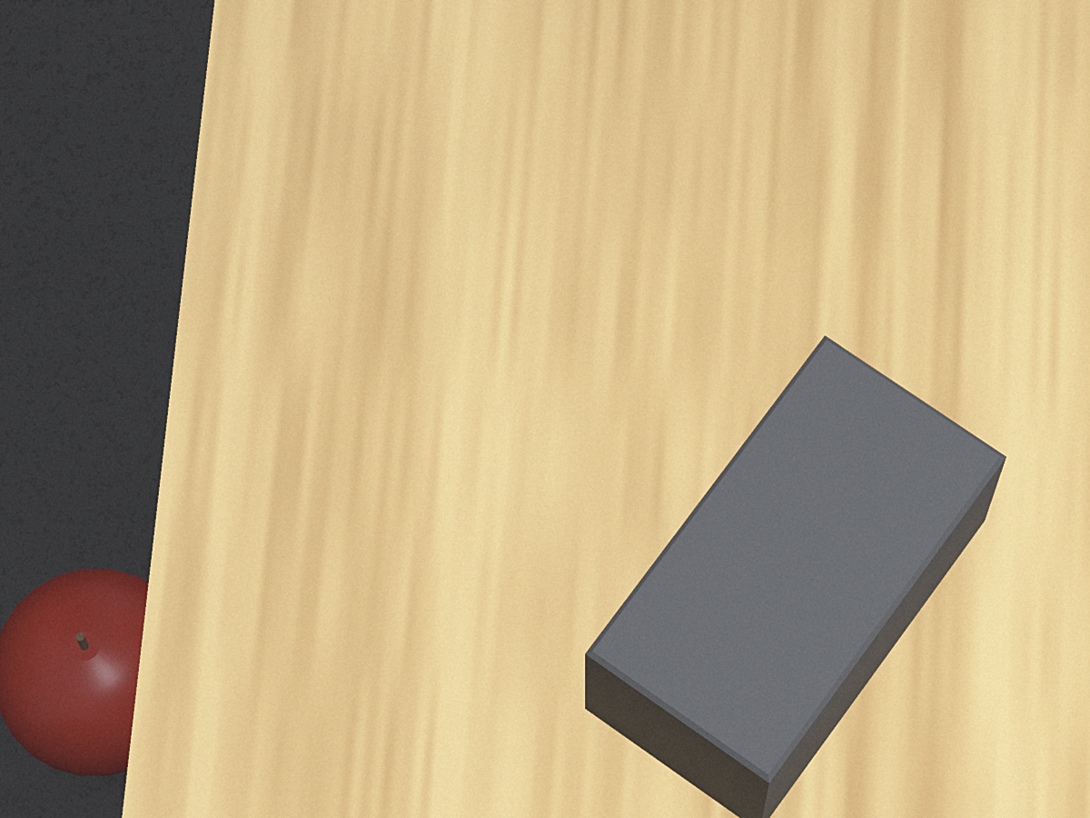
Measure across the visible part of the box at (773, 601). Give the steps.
Actual span ~ 7.0 cm
Edge pixels: (659, 760), (920, 399)
Span in pixels = sqrt((920 - 659)**2 + (760 - 399)**2) = 445 px
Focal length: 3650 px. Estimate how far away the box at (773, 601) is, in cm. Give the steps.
Depth = focal length * actual span / span in pixels = 3650 * 7.0 / 445 = 57.4 cm
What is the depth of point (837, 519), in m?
0.553
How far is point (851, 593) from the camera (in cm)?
54.9
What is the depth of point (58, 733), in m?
1.091
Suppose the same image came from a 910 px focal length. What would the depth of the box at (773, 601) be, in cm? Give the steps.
Depth = focal length * actual span / span in pixels = 910 * 7.0 / 445 = 14.3 cm
